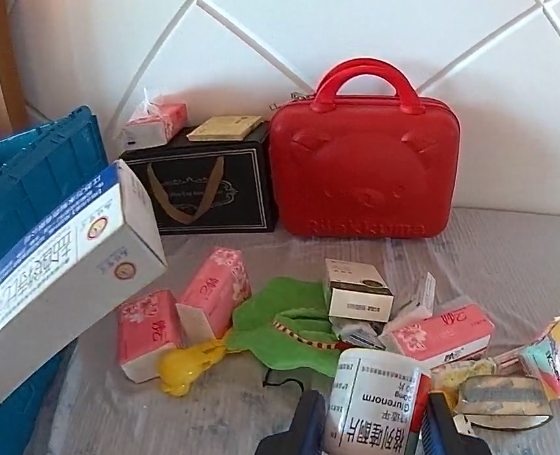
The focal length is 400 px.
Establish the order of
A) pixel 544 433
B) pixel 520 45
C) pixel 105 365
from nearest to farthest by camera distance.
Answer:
pixel 544 433, pixel 105 365, pixel 520 45

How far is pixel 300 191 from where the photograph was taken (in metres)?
0.634

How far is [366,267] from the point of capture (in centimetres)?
56.5

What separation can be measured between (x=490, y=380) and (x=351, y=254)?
34.1cm

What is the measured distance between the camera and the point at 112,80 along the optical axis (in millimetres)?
746

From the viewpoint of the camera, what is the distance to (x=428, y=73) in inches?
25.16

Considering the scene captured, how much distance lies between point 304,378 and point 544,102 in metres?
0.646

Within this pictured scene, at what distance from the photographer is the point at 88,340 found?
563 mm

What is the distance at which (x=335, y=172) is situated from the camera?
598mm

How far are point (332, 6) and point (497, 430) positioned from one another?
0.685 m

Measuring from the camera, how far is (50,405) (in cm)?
47.3

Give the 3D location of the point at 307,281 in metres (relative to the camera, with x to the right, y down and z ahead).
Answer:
(0.042, 0.082, 0.601)

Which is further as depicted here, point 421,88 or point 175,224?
point 175,224

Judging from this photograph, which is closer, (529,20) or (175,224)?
(529,20)

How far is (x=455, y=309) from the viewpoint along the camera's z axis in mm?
421

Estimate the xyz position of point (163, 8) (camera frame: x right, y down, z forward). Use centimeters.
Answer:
(-23.9, -41.6, 65.1)

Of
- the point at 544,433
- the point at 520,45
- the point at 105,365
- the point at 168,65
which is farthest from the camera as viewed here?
the point at 168,65

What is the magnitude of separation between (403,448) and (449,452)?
0.060ft

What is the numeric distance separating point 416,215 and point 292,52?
36.3 centimetres

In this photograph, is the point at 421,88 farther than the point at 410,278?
Yes

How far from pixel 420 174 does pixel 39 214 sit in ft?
1.786

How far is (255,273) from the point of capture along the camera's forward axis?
65.1 cm

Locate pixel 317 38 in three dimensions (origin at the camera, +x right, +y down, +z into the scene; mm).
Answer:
(48, -334, 645)
